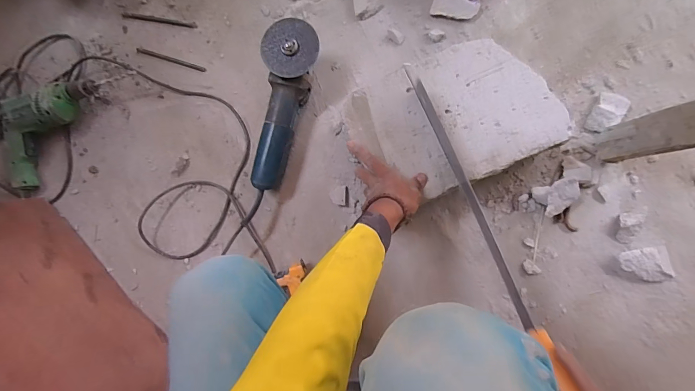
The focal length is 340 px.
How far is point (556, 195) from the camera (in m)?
0.54
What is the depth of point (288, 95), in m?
0.55
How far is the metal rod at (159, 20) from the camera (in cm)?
68.7
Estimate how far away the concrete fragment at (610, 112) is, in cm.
57.2
